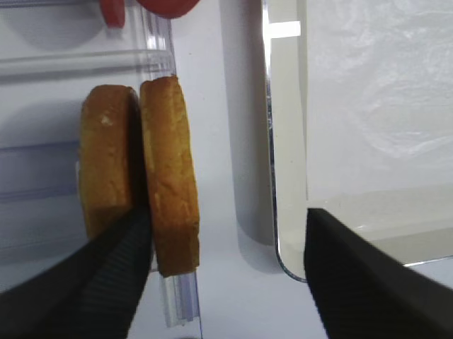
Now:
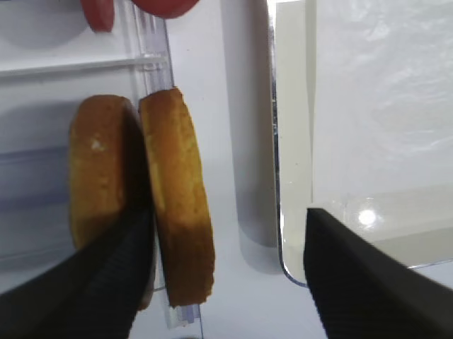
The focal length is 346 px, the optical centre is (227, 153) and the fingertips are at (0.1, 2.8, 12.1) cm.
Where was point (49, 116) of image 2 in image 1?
[61, 114]
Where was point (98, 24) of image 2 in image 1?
[111, 17]
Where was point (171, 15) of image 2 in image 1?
[174, 15]
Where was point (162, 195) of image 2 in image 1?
[152, 157]
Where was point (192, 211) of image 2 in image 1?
[179, 172]
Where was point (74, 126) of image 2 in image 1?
[87, 105]
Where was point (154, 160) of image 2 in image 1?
[147, 128]
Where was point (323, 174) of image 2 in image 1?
[317, 172]
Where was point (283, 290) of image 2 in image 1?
[281, 289]
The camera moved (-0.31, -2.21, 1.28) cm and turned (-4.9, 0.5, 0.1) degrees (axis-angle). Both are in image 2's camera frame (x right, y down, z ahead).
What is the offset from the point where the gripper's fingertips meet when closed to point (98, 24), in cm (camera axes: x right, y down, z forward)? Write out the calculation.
Match in image 1: (111, 17)
Lens distortion: small
With the camera's turn undone = (111, 17) rotated by (4.9, -0.5, -0.1) degrees = (103, -19)
Shift in y = -19 - 24 = -43 px
Pixels from centre = -19 - 153 = -172 px
Depth = (focal length * move down - pixels from centre * move ahead) / shift = (346 * (-2.21) - (-172) * 1.28) / (-43) = (-764.66 - (-220.16)) / (-43) = -544.5 / (-43) = 12.7 cm
Right of the camera = (x - centre x) * depth / focal length = (98 - 227) * 12.7 / 346 = -4.7 cm
Down from the camera = (y - centre y) * depth / focal length = (24 - 153) * 12.7 / 346 = -4.7 cm
From the fingertips = (right, down, depth) - fingertips = (-4.7, -4.7, 12.7) - (0.1, 2.8, 12.1) = (-4.8, -7.5, 0.6) cm
Would the fingertips close on that exact spot? no
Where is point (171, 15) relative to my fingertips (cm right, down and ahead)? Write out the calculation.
Match in image 1: (174, 15)
Lens distortion: small
With the camera's turn undone = (174, 15) rotated by (4.9, -0.5, -0.1) degrees = (168, -21)
Shift in y = -21 - 15 = -36 px
Pixels from centre = -21 - 153 = -174 px
Depth = (focal length * move down - pixels from centre * move ahead) / shift = (346 * (-2.21) - (-174) * 1.28) / (-36) = (-764.66 - (-222.72)) / (-36) = -541.94 / (-36) = 15.1 cm
Right of the camera = (x - centre x) * depth / focal length = (171 - 227) * 15.1 / 346 = -2.4 cm
Down from the camera = (y - centre y) * depth / focal length = (15 - 153) * 15.1 / 346 = -6.0 cm
From the fingertips = (right, down, depth) - fingertips = (-2.4, -6.0, 15.1) - (0.1, 2.8, 12.1) = (-2.5, -8.8, 3.0) cm
Would the fingertips close on that exact spot? no
